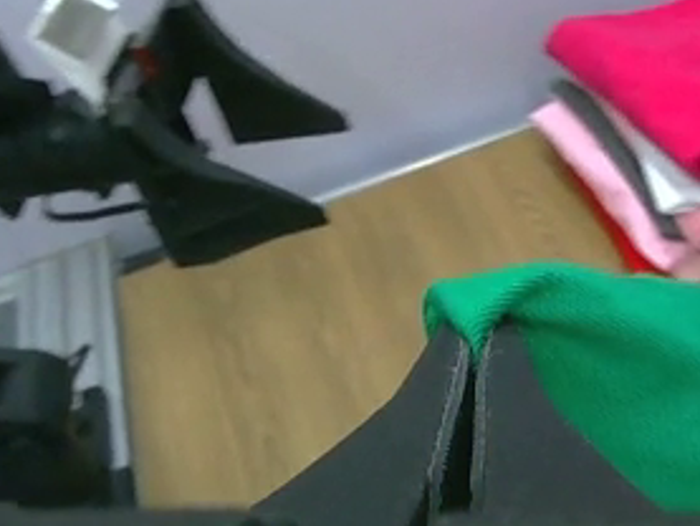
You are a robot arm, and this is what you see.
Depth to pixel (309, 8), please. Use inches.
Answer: 36.0 inches.
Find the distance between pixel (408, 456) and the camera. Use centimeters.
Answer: 9.2 centimeters.
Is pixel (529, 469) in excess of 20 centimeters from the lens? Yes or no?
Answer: No.
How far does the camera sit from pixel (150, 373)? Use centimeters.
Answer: 91.2 centimeters.
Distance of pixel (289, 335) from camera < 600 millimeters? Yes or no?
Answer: No.
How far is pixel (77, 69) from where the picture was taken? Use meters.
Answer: 0.520 meters.
